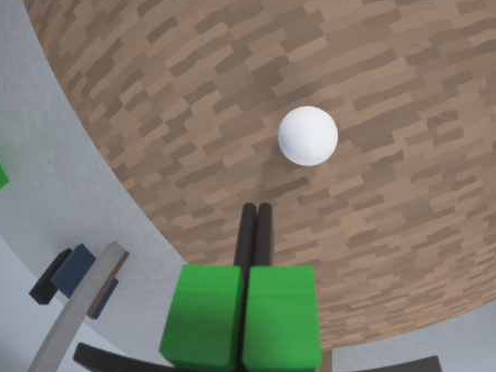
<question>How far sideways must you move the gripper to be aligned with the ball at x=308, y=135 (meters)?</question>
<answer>0.024 m to the right</answer>
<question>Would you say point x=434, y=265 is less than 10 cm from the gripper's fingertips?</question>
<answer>no</answer>
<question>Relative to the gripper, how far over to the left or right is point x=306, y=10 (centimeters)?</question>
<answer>2.4 cm to the right</answer>
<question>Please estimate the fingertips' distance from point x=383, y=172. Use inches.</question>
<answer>roughly 5.6 in</answer>
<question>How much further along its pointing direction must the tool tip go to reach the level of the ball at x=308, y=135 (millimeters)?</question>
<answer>roughly 71 mm</answer>
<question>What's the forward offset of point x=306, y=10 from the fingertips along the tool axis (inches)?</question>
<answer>roughly 4.5 in</answer>
